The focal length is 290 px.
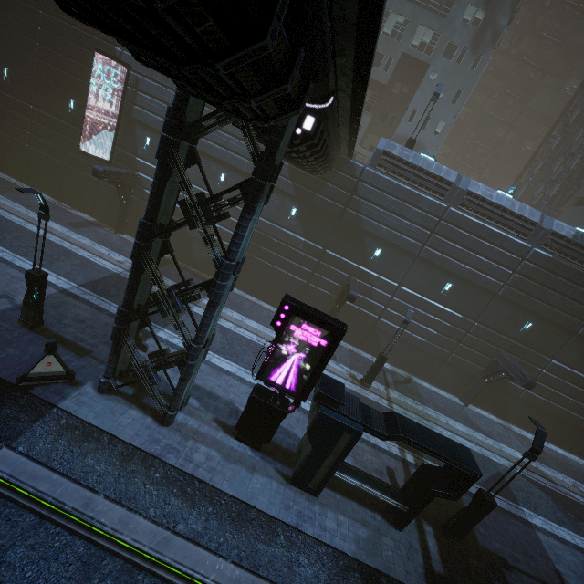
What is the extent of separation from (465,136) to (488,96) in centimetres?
639

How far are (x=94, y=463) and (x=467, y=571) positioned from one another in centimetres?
1346

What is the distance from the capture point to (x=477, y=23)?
88.5 ft

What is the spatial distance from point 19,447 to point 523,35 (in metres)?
72.5

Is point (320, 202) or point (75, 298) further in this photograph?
point (320, 202)

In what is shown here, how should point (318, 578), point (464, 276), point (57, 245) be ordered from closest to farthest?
point (318, 578)
point (57, 245)
point (464, 276)

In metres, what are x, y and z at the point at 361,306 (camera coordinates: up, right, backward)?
(-1.06, 5.23, -21.89)

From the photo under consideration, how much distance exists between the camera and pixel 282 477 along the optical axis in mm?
10664

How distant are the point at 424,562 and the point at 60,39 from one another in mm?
34852

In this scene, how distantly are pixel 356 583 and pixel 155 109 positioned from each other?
88.4 feet

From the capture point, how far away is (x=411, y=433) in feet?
32.1

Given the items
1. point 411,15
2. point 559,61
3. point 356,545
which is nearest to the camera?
point 356,545

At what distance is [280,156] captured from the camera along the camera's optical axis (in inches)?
313

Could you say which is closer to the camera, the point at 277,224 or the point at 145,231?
the point at 145,231

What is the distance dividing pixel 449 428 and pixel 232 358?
47.1 ft

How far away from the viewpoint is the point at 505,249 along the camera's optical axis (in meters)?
19.2

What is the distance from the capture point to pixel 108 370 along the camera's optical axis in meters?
10.2

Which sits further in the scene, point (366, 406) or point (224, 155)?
point (224, 155)

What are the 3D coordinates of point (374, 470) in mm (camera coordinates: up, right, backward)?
(-7832, 3626, -12820)

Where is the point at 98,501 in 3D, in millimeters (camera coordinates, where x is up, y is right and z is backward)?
(-5805, -5375, -8094)

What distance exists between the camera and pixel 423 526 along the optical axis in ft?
37.4

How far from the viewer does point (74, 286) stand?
1516 cm

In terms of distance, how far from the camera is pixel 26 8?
774 inches
